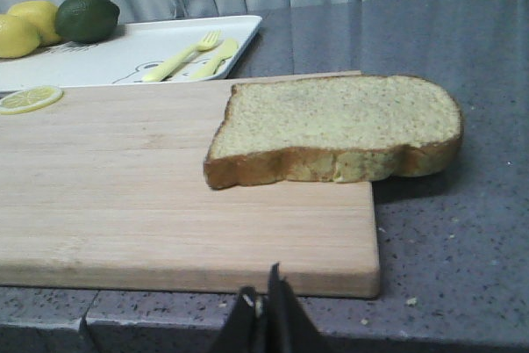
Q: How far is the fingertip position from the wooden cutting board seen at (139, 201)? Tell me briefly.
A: About 14.1 centimetres straight-line.
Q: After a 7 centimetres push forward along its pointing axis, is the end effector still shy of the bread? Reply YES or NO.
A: YES.
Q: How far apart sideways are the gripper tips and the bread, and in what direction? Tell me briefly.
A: Close to 3.9 centimetres right.
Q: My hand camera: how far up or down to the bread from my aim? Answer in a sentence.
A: You need 2.5 centimetres up.
